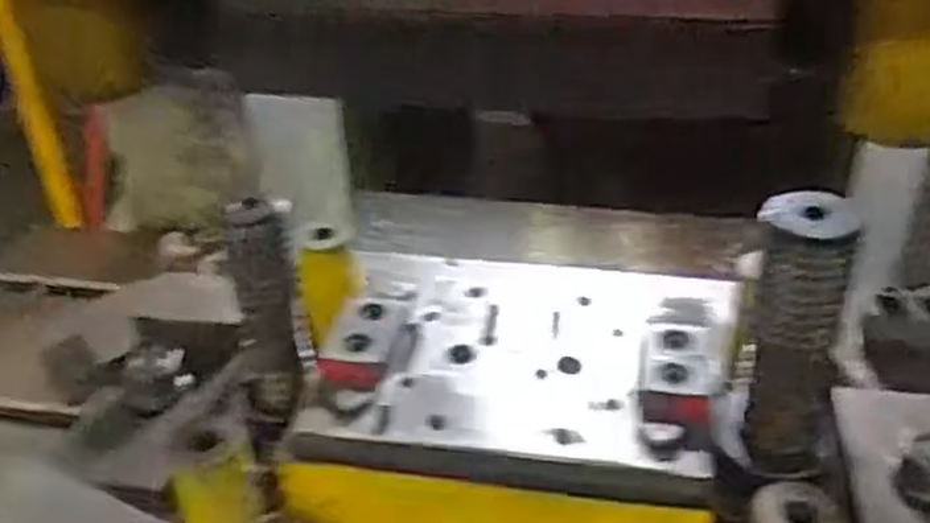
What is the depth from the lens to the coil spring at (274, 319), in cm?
56.5
